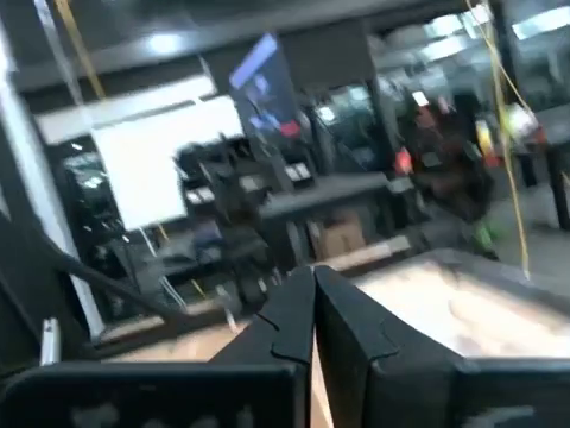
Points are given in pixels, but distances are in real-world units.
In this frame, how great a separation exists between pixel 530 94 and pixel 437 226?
1.762 metres

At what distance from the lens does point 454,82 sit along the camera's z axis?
3802 millimetres

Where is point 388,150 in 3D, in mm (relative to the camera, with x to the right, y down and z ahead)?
(1013, -621, 3760)

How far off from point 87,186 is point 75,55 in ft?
3.533

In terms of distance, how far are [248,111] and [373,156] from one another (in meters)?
2.447

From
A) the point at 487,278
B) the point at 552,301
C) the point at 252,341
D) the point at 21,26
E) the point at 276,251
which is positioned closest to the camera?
the point at 252,341

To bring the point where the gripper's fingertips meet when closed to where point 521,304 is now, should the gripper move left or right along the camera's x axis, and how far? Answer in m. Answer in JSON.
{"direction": "right", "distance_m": 0.311}

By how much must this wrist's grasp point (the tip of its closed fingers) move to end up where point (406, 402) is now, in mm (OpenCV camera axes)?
(6, 5, -62)

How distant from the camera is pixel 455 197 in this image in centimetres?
278.7

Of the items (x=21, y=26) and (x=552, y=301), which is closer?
(x=552, y=301)

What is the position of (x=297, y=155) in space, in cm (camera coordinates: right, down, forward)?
(1.8, -8.7, 57.1)

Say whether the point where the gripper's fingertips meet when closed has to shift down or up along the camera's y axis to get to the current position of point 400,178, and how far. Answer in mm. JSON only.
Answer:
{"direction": "up", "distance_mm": 240}

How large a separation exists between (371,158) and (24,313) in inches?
124.03

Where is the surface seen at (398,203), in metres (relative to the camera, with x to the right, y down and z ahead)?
(0.867, -0.078, 2.954)

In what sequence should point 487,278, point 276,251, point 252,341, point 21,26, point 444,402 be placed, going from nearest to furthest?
point 444,402, point 252,341, point 487,278, point 276,251, point 21,26

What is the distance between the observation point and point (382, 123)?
3.729m

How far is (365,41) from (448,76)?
0.914 m

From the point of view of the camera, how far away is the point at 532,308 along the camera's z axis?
1.666 feet

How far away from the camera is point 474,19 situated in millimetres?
3733

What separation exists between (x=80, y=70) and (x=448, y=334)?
3485 millimetres

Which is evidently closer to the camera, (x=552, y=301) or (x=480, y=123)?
(x=552, y=301)

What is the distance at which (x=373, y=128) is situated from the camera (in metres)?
3.717

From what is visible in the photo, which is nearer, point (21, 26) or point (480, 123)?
point (480, 123)

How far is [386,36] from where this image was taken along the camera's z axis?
11.931ft

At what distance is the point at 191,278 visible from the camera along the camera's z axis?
1.092 metres

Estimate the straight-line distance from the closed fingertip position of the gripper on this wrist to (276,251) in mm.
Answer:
978

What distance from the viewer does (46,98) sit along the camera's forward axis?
312.2 centimetres
